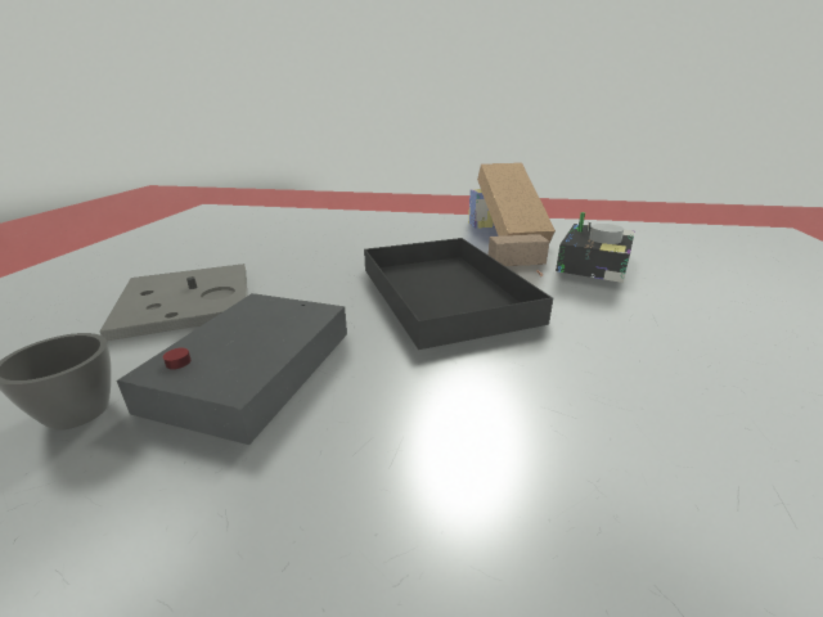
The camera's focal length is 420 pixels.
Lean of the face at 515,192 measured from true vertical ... 63 degrees
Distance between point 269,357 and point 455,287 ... 29.6cm
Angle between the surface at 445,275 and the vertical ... 90 degrees
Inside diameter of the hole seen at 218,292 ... 4.2cm
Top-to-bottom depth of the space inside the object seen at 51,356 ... 5.0cm
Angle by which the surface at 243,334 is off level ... 0 degrees
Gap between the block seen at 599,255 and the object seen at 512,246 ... 1.9cm
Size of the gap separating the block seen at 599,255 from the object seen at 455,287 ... 11.0cm
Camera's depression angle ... 27 degrees
